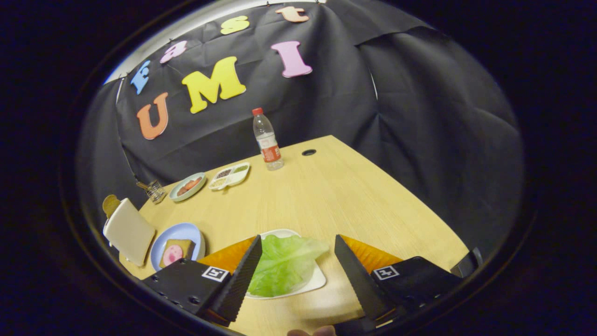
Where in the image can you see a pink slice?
[175, 252]

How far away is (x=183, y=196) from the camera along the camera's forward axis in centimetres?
43.0

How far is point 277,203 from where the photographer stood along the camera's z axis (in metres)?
0.33

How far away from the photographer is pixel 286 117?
0.77 meters

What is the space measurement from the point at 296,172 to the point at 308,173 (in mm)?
38

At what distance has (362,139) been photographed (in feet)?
2.91

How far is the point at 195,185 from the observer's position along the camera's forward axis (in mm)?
496

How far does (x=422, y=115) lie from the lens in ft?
1.46

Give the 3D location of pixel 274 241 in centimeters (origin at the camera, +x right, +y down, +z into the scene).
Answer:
(-4.3, 12.3, 20.1)

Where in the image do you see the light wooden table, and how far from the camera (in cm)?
(326, 196), 31.3 cm

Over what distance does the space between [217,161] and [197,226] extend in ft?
1.92

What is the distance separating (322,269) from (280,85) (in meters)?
0.87

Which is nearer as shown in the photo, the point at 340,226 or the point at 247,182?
the point at 340,226

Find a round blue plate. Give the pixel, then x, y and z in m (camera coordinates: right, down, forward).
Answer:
(196, 235), at (-0.236, 0.166, 0.235)

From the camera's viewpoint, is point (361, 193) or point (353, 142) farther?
point (353, 142)

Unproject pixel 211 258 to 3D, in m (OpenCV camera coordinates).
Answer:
(-0.071, 0.078, 0.079)

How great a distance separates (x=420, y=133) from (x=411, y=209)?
527 mm

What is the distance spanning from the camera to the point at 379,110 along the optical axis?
2.444ft

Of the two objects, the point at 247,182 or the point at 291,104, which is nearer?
the point at 247,182

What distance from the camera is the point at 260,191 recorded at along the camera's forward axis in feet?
1.28

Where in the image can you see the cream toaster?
(128, 231)
